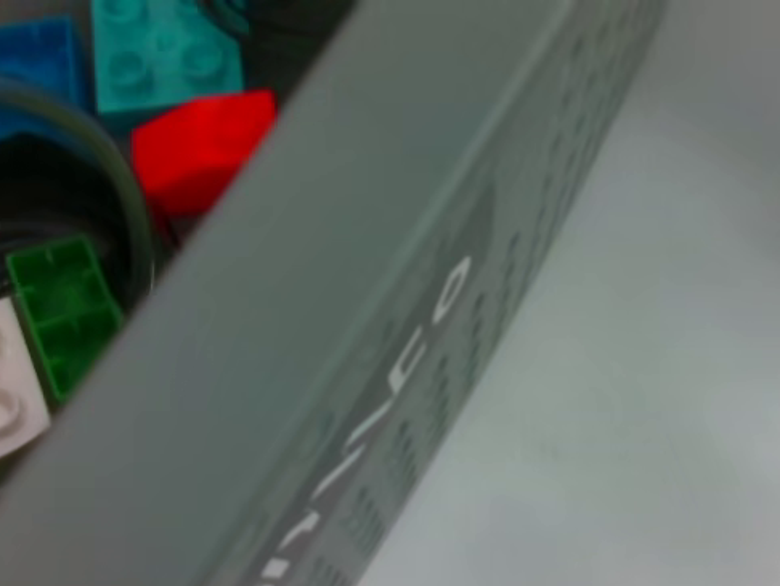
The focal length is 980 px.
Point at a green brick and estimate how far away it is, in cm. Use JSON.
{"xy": [71, 312], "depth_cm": 19.3}
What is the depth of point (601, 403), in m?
0.205
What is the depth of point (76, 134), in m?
0.169
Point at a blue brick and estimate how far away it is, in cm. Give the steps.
Position in the image: (162, 56)
Edges: (94, 65), (240, 57)
Span in pixels = √((240 - 94)² + (65 - 57)²) = 146 px
Physical span ≈ 3.2 cm
Distance from the camera = focal length · physical span / span in pixels = 980 · 3.2 / 146 = 21.5 cm
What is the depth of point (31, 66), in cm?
22.1
